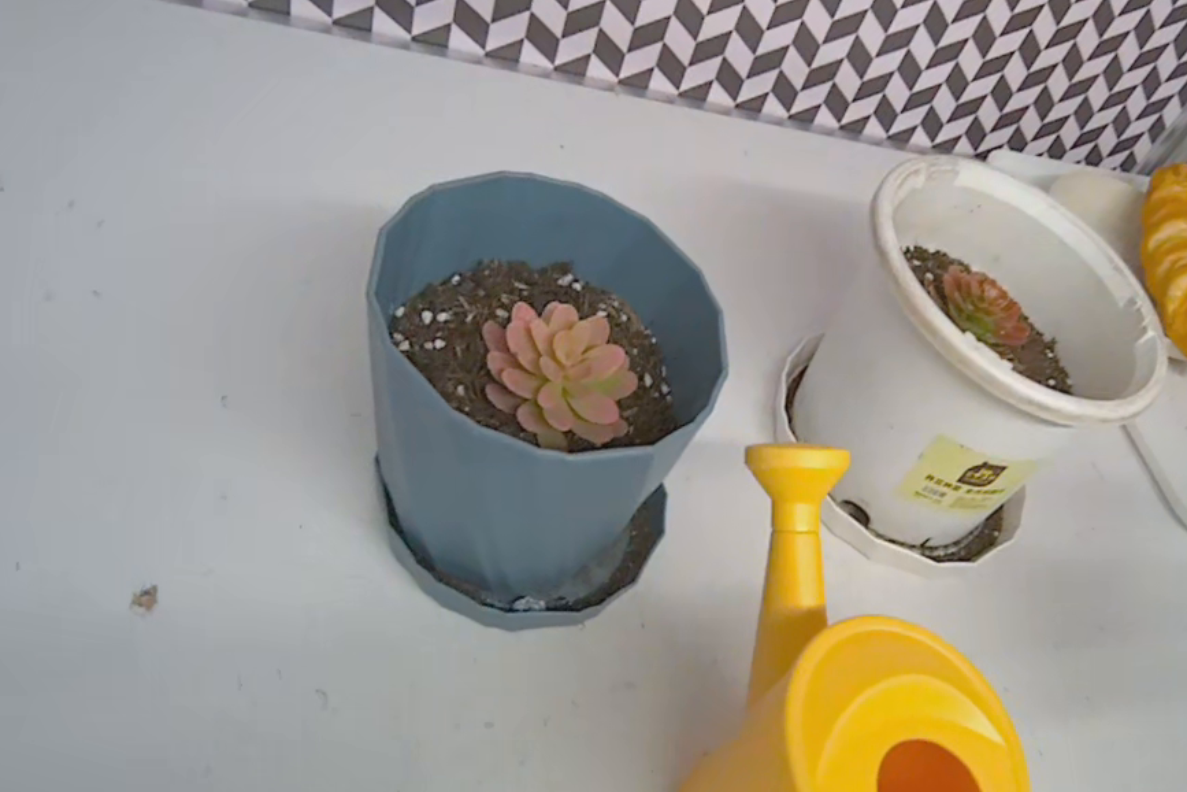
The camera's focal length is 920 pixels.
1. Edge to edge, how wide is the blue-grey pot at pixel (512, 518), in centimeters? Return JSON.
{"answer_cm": 14.2}
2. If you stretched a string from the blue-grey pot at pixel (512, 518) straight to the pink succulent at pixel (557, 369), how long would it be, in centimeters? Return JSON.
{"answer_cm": 6.4}
